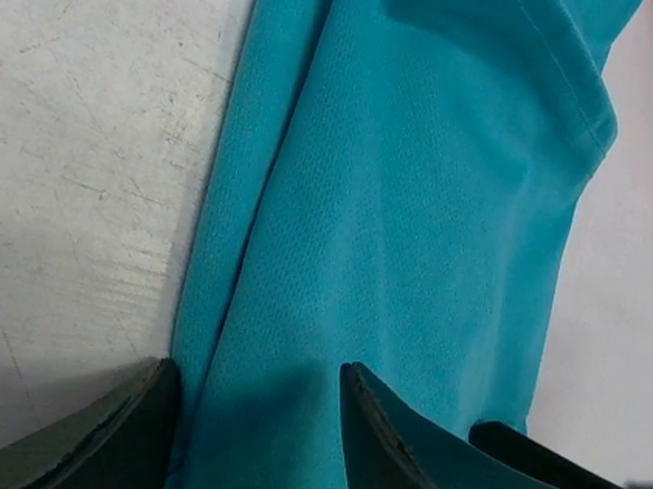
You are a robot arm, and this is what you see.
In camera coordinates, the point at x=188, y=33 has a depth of one hundred fifty-two millimetres.
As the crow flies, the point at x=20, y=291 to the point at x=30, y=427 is twenty-nine millimetres.
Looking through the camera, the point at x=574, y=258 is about three hundred fifty-two millimetres away.
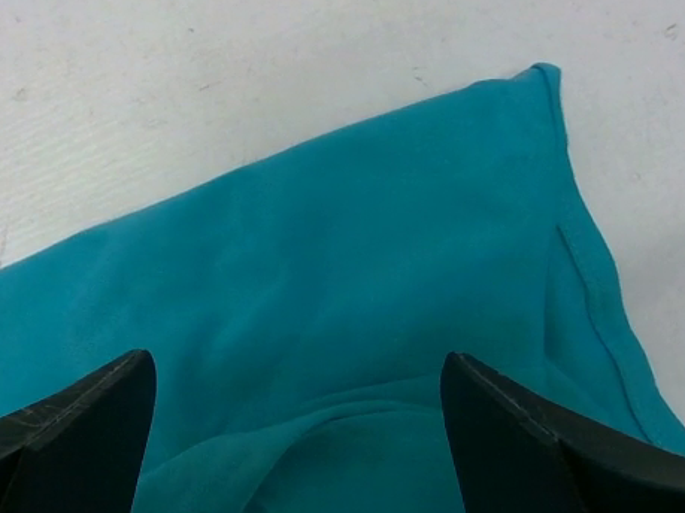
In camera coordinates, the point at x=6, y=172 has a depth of two hundred six millimetres.
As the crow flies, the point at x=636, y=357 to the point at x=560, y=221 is fifty-three millimetres.
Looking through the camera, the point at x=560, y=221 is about two hundred seven millimetres away.
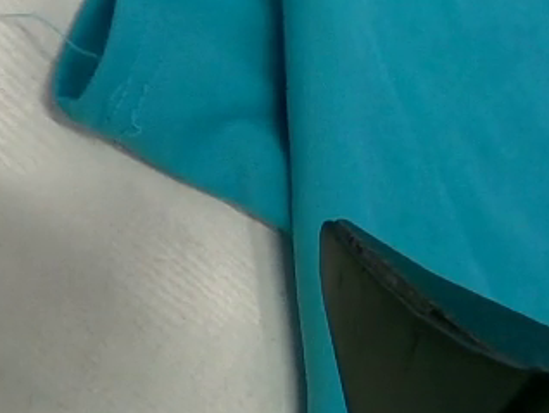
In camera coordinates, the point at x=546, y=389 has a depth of sixty-seven millimetres.
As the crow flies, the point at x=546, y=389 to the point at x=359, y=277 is fifty-eight millimetres.
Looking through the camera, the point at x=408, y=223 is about two hundred seventy-seven millimetres away.
